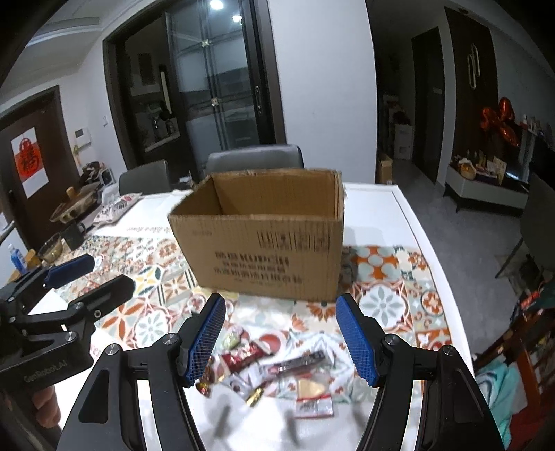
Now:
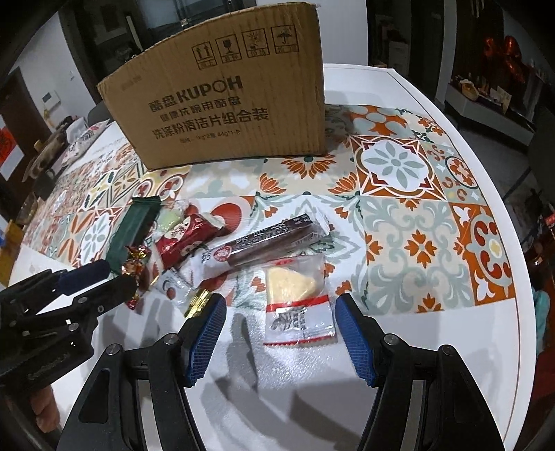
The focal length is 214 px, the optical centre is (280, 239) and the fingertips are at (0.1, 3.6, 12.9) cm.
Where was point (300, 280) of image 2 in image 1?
[315, 385]
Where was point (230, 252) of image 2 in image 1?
[278, 370]
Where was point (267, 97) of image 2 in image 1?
[304, 273]
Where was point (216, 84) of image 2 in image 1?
[271, 258]
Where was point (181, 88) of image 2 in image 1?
[244, 253]
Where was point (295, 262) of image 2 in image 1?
[313, 376]
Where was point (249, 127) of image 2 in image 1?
[288, 285]
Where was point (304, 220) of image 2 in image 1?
[321, 355]
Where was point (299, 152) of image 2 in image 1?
[318, 299]
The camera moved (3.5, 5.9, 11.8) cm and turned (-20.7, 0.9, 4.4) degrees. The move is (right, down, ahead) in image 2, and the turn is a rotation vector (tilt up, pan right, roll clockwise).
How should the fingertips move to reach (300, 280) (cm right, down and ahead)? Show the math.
Same point in image 1: (315, 385)
Lens distortion: too large to triangulate
Depth: about 13.1 cm
Right of the camera = (x - centre x) * depth / focal length = (300 - 280) * 13.1 / 214 = 1.2 cm
Down from the camera = (y - centre y) * depth / focal length = (280 - 239) * 13.1 / 214 = 2.5 cm
From the fingertips = (right, down, depth) - fingertips = (1.2, 2.5, 13.1) - (0.1, 3.6, 12.9) = (1.1, -1.1, 0.2) cm
Between the fingers? maybe
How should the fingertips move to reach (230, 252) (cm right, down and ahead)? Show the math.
Same point in image 1: (278, 370)
Lens distortion: noticeable, but triangulation still works here
With the camera's turn undone = (278, 370) rotated by (20.7, -0.9, -4.4) degrees = (281, 280)
Disparity in x = 281 - 230 = 51 px
Pixels from centre = 281 - 280 = 1 px
Depth = (focal length * move right - pixels from centre * move ahead) / disparity = (214 * 3.5 - 1 * 11.8) / 51 = (749 - 11.8) / 51 = 737.2 / 51 = 14.5 cm
Right of the camera = (x - centre x) * depth / focal length = (230 - 280) * 14.5 / 214 = -3.4 cm
Down from the camera = (y - centre y) * depth / focal length = (252 - 239) * 14.5 / 214 = 0.9 cm
From the fingertips = (right, down, depth) - fingertips = (-3.4, 0.9, 14.5) - (0.1, 3.6, 12.9) = (-3.5, -2.7, 1.6) cm
Between the fingers? no
